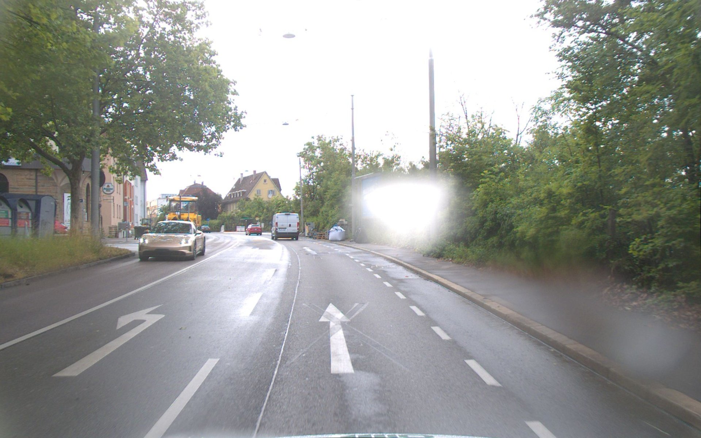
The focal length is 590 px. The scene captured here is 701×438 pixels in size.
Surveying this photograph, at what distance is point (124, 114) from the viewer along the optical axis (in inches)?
941

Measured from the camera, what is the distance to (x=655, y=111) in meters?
11.7

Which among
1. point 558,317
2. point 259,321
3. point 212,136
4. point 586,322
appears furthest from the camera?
point 212,136

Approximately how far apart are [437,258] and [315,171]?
58189 millimetres

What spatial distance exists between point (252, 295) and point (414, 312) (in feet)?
12.2

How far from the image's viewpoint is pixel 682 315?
7.75m

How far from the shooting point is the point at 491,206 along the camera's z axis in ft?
53.4

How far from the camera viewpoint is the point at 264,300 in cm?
1110

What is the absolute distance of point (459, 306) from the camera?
409 inches

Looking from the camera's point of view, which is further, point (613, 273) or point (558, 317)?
point (613, 273)

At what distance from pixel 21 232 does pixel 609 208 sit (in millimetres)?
16480

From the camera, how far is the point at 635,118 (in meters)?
12.9

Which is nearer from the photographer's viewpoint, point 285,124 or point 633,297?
point 633,297

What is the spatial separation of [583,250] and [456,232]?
33.8 feet

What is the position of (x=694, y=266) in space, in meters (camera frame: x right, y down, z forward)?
(4.89, 0.70, 8.52)

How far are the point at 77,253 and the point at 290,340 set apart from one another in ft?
42.5

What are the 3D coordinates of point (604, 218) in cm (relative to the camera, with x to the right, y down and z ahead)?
(457, 5, 1085)

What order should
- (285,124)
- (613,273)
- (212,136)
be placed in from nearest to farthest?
1. (613,273)
2. (212,136)
3. (285,124)

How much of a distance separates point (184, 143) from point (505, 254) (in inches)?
622

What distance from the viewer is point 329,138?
72928 millimetres

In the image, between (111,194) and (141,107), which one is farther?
(111,194)

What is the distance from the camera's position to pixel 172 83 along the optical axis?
22.0 m

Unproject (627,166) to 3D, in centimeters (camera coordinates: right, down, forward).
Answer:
(538, -92, 1170)
